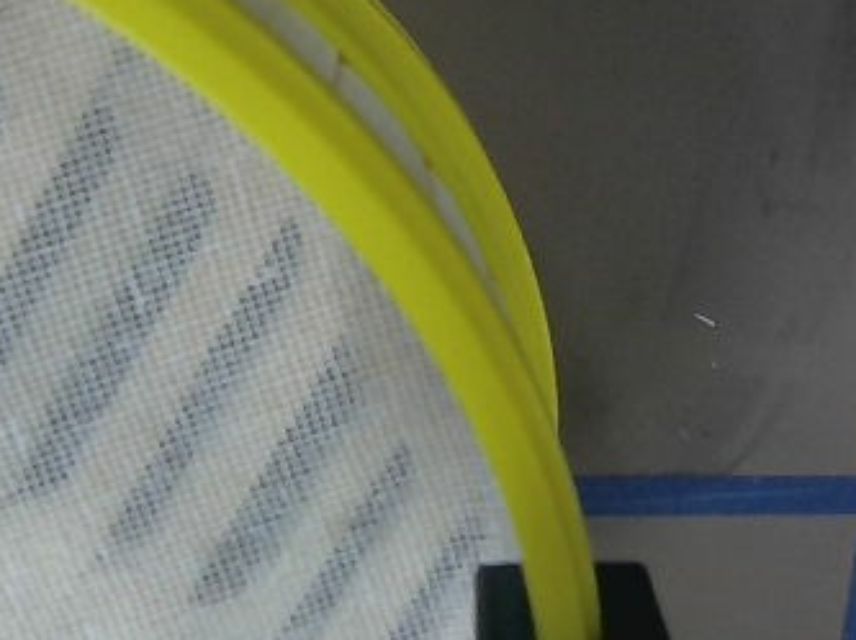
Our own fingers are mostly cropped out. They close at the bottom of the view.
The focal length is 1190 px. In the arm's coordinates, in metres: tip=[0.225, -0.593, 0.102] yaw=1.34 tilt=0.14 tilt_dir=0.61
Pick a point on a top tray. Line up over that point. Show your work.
Top tray: at (505, 337)
Where the gripper would land: (478, 382)
Error right in the picture ≈ -0.011 m (measured parallel to the ground, though from here the point appears right of the landing spot)
Error up in the picture ≈ 0.051 m
Picture right, in the arm's axes = (cos(yaw), sin(yaw)) = (cos(1.34), sin(1.34)) = (0.229, 0.973)
Picture up, in the arm's axes = (-sin(yaw), cos(yaw)) = (-0.973, 0.229)
Move = error right × picture right + error up × picture up = -0.011 × (0.229, 0.973) + 0.051 × (-0.973, 0.229) = (-0.052, 0.001) m
Goal = tip + move = (0.225, -0.593) + (-0.052, 0.001) = (0.173, -0.592) m
Distance to move = √((-0.052)² + 0.001²) = 0.052 m
Lined up before the move (within 0.02 m)? 0.052 ≥ 0.02, so no
